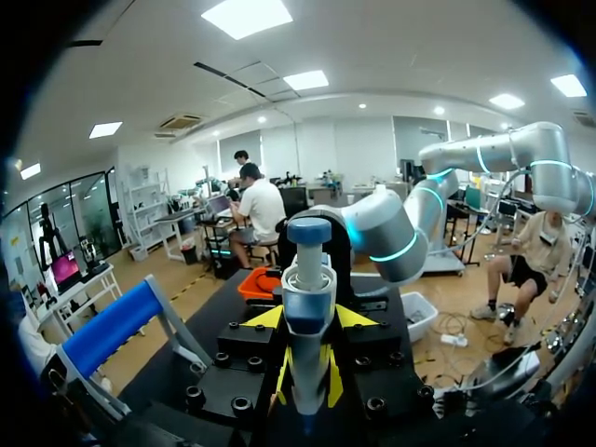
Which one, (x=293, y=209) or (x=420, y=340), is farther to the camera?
(x=293, y=209)

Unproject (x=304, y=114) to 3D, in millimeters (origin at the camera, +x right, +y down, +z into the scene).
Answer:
(-50, -2841, 4130)

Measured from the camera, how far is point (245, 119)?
382.9 centimetres

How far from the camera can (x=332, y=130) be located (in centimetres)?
459.4

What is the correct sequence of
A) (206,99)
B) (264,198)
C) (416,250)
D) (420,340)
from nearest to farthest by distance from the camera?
(416,250) → (420,340) → (264,198) → (206,99)

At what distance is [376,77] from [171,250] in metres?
4.856

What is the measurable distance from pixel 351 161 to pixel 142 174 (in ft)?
17.029

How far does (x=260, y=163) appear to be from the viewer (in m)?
5.456

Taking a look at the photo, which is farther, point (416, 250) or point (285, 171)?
point (285, 171)

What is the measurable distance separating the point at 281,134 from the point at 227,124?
1665mm

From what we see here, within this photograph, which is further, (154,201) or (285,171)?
(285,171)

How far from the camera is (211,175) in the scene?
5.735 metres

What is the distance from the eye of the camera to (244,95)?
8.739 feet

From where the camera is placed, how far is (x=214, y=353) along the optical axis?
424mm

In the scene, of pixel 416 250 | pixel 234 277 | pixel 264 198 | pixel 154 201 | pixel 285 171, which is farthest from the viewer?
pixel 285 171

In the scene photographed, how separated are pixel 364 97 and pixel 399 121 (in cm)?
191.6

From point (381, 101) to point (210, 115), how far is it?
138.67 inches

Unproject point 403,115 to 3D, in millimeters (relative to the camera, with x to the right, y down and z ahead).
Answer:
(2495, -3044, 4007)

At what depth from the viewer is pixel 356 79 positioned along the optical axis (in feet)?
7.881

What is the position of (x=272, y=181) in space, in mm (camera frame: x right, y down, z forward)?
(-949, -1414, 5243)

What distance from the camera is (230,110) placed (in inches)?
127.99

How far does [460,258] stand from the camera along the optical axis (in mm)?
1895

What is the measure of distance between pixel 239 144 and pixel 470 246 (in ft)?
20.623
